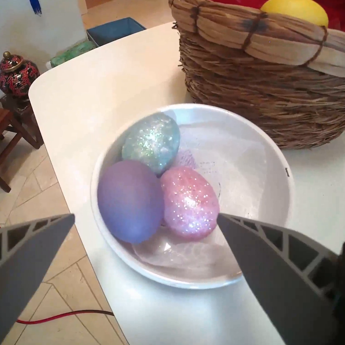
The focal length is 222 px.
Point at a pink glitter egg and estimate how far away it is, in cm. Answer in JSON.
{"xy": [190, 202], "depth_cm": 13.7}
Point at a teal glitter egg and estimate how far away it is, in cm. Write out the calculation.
Pixel: (151, 142)
Edge pixels: (127, 129), (177, 152)
Apparent size = sqrt((177 - 127)**2 + (152 - 129)**2) = 55 px
Physical size ~ 4.3 cm
Depth = focal length * physical size / apparent size = 222 * 4.3 / 55 = 17.4 cm
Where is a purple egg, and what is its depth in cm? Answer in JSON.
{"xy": [130, 204], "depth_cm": 12.0}
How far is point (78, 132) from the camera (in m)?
0.253
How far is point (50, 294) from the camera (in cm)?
82.0
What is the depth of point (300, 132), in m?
0.184
